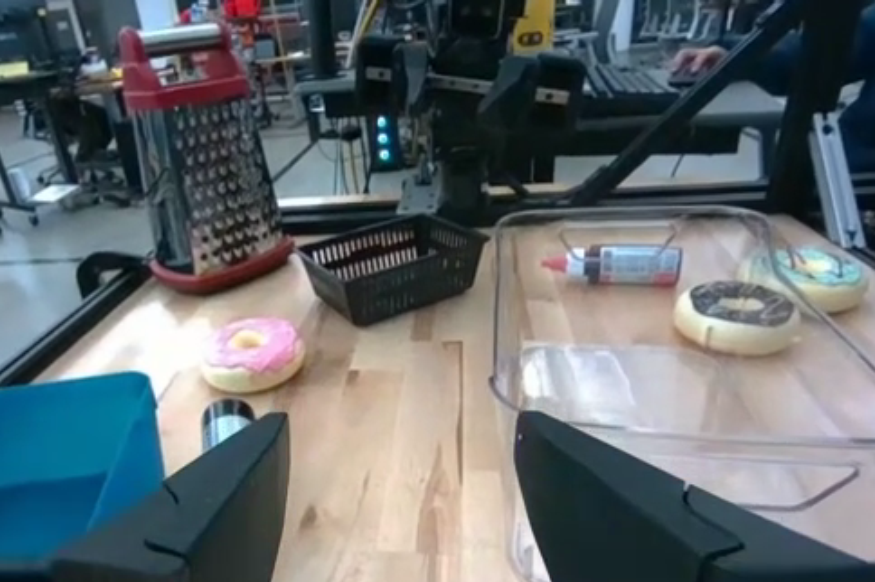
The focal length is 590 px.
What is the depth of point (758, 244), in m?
0.580
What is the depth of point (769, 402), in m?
0.372
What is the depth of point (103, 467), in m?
0.377
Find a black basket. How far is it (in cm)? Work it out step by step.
Position in the image: (425, 272)
Opposite edges: (316, 291), (487, 240)
Span in pixels = sqrt((487 - 316)^2 + (291 - 240)^2) = 178 px
Physical span ≈ 16.4 cm
Depth = focal length * physical span / span in pixels = 590 * 16.4 / 178 = 54.4 cm
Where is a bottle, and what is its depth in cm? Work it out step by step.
Position in the image: (606, 262)
Opposite edges: (543, 260), (680, 266)
Span in pixels = sqrt((680 - 543)^2 + (266 - 260)^2) = 137 px
Physical span ≈ 12.4 cm
Depth = focal length * physical span / span in pixels = 590 * 12.4 / 137 = 53.4 cm
